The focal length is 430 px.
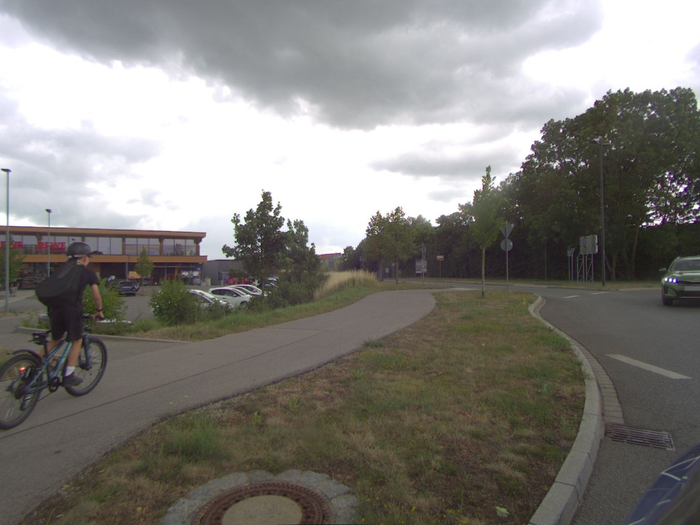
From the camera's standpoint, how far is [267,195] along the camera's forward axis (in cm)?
2079

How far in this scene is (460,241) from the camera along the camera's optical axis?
2545 inches

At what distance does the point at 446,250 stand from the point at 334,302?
170 ft

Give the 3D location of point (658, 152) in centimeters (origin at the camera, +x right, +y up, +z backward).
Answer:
(2586, 890, -3791)

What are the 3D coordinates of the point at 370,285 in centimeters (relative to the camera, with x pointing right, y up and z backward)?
(125, -142, -2724)

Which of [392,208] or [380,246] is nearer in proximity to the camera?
[392,208]

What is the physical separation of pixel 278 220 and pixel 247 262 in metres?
2.57

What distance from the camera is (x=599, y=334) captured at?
903 centimetres

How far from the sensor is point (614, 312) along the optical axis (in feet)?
40.7

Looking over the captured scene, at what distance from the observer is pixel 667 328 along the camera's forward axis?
9484mm

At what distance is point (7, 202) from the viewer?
980 inches

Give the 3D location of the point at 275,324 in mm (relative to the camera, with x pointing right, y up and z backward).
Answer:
(-1810, -1438, -10419)

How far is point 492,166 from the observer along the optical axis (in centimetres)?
1843

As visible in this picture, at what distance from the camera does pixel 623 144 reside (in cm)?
3575

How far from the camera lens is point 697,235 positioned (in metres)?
37.7

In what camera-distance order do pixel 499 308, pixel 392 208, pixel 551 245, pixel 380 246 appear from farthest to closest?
1. pixel 551 245
2. pixel 380 246
3. pixel 392 208
4. pixel 499 308

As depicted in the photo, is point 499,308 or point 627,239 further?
point 627,239

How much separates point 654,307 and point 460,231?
2085 inches

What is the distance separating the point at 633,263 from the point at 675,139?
10488 mm

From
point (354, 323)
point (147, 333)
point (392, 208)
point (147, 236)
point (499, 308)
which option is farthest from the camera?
point (147, 236)

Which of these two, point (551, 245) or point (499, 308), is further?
point (551, 245)

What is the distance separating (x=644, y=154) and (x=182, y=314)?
37218mm

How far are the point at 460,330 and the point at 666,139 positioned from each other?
1458 inches
